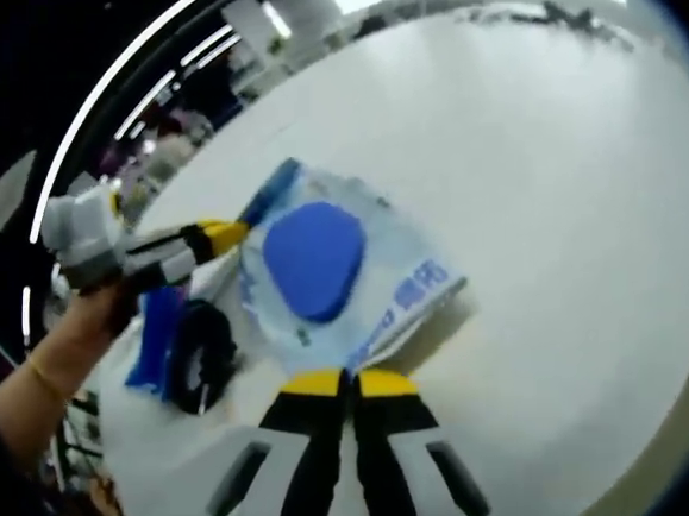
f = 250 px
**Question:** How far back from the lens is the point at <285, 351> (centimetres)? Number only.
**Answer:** 14.7

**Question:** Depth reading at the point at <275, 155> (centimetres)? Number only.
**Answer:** 34.5

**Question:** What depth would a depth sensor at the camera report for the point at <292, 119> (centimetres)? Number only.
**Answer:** 41.2

